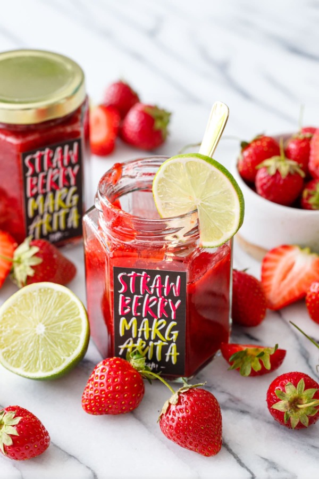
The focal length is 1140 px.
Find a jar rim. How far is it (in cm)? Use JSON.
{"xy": [126, 214], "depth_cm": 51.3}
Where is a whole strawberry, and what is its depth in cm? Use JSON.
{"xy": [193, 420], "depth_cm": 50.3}
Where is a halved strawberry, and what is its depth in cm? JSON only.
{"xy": [252, 358], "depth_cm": 54.6}
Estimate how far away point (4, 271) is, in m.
0.61
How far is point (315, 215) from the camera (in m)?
0.60
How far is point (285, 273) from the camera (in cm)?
60.0
